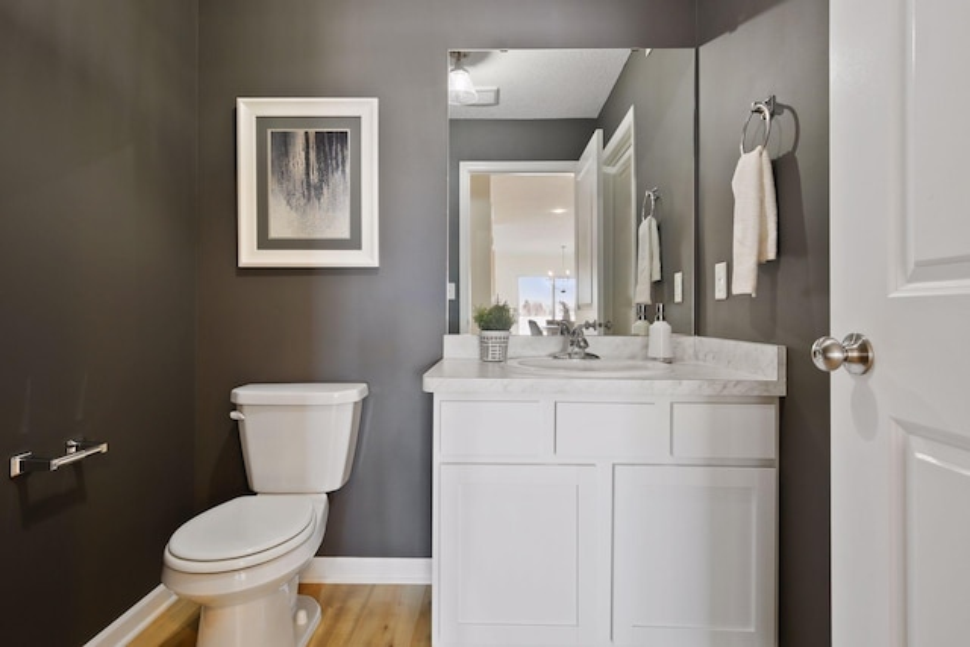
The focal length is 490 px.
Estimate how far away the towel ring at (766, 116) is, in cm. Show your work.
Endpoints: (774, 94), (740, 154)
Physical span ~ 18.5 cm
Span in the image = sqrt((774 - 740)**2 + (154 - 94)**2) = 69 px
Distance = focal length * physical span / span in the image = 490 * 18.5 / 69 = 131.4 cm
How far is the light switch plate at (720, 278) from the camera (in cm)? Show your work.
Endpoints: (721, 261), (721, 300)
Physical span ~ 12.8 cm
Span in the image = 300 - 261 = 39 px
Distance = focal length * physical span / span in the image = 490 * 12.8 / 39 = 160.8 cm
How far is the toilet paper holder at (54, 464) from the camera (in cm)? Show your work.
Endpoints: (9, 469), (107, 443)
Physical span ~ 24.5 cm
Span in the image = sqrt((107 - 9)**2 + (469 - 443)**2) = 101 px
Distance = focal length * physical span / span in the image = 490 * 24.5 / 101 = 118.9 cm
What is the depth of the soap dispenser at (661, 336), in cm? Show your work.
Endpoints: (660, 303), (660, 361)
Physical span ~ 20.9 cm
Span in the image = 361 - 303 = 58 px
Distance = focal length * physical span / span in the image = 490 * 20.9 / 58 = 176.6 cm
